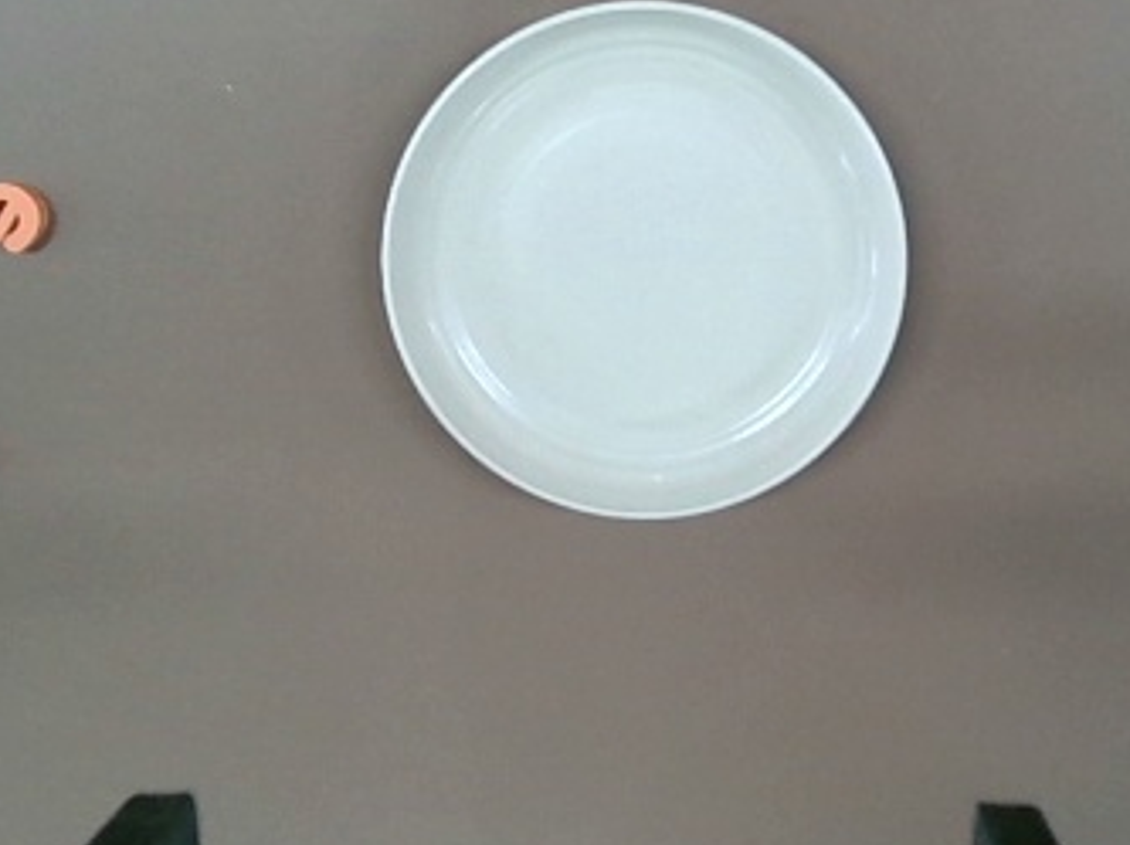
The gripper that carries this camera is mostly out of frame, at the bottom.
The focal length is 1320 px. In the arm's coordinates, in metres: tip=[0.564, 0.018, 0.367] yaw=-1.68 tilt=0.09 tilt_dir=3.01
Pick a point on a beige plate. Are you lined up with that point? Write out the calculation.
Beige plate: at (646, 263)
Going straight down, the gripper lands at: (648, 318)
Offset right in the picture ≈ -0.001 m
Offset up in the picture ≈ 0.022 m
Picture right, in the arm's axes = (cos(yaw), sin(yaw)) = (cos(-1.68), sin(-1.68)) = (-0.109, -0.994)
Picture up, in the arm's axes = (-sin(yaw), cos(yaw)) = (0.994, -0.109)
Move = offset right · picture right + offset up · picture up = -0.001 · (-0.109, -0.994) + 0.022 · (0.994, -0.109) = (0.022, -0.001) m
New position = tip + move = (0.564, 0.018) + (0.022, -0.001) = (0.586, 0.017) m
Distance to move = √(0.022² + (-0.001)²) = 0.022 m
Lined up (within 0.02 m)? 0.022 ≥ 0.02, so no
